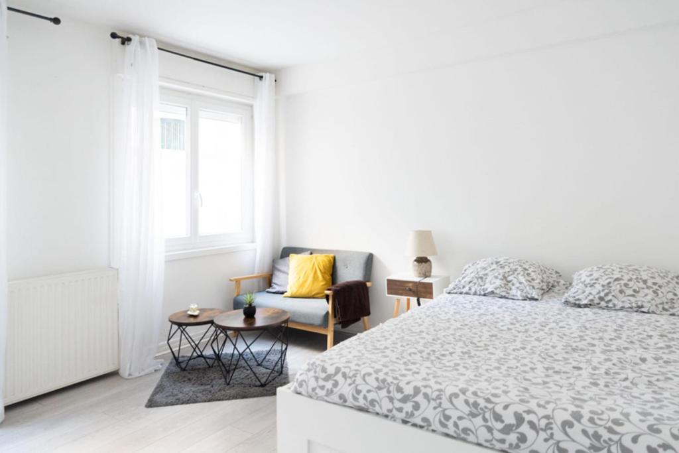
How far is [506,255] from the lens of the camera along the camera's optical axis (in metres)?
3.54

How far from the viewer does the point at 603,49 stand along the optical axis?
10.3 feet

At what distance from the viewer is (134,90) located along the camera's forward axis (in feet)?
11.3

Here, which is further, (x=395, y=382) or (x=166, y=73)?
(x=166, y=73)

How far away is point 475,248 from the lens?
3695 mm

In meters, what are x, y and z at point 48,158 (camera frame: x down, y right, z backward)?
(-0.47, -1.99, -3.10)

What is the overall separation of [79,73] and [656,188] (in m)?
4.06

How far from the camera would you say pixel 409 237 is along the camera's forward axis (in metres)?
3.81

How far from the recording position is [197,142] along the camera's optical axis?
4230mm

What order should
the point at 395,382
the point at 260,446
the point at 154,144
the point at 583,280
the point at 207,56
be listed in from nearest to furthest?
the point at 395,382 < the point at 260,446 < the point at 583,280 < the point at 154,144 < the point at 207,56

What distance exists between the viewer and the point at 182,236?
413 centimetres

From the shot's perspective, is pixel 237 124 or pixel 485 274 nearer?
pixel 485 274

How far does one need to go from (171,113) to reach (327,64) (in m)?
1.53

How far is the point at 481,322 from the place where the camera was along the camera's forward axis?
246 centimetres

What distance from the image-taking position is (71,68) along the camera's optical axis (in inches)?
127

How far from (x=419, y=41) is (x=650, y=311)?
2.64 m

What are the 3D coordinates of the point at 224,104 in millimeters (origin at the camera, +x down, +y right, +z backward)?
(-1199, -1131, -4461)

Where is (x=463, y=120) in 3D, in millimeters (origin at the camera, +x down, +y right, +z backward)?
(-873, 1018, -3734)

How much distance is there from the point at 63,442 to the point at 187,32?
2.96 m

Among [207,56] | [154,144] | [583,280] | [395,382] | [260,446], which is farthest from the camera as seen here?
[207,56]

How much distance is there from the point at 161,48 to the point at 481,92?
105 inches

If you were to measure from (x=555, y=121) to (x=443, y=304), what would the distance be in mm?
1614
